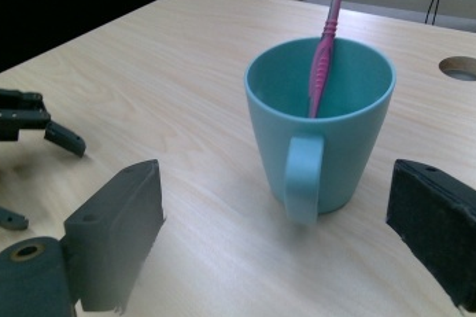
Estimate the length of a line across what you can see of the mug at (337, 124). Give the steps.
True size ≈ 7.5 cm
Endpoints: (257, 141), (384, 115)
Size in the image = √((384 - 257)² + (141 - 115)²) = 130 px
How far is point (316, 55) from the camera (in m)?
0.20
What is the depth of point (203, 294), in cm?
19.5
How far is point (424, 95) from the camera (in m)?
0.30
